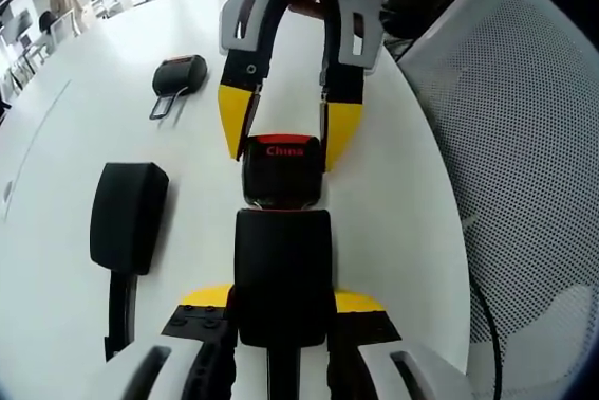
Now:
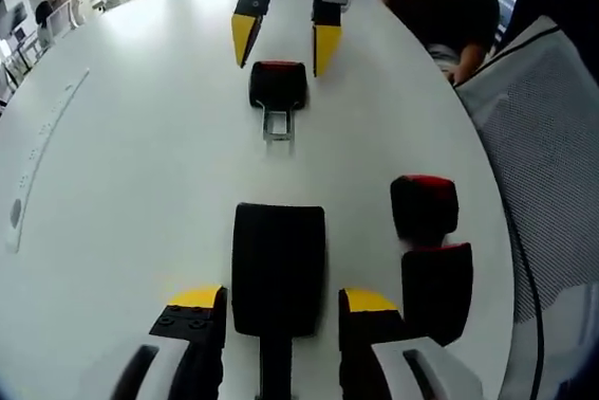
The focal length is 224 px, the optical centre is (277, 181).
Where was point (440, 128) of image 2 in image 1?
hidden
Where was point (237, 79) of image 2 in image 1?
hidden
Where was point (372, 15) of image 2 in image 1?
hidden
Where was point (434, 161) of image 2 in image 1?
hidden
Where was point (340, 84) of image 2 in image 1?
hidden
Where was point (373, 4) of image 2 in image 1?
out of view
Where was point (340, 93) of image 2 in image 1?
hidden
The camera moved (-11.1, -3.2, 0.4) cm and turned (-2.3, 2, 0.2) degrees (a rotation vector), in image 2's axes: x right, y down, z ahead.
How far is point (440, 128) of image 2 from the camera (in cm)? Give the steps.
Same point in image 1: hidden, so can't triangulate
Depth by eye ≈ 19.4 cm
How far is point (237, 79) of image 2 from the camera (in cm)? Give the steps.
Same point in image 1: hidden, so can't triangulate
Depth by eye ≈ 20.1 cm
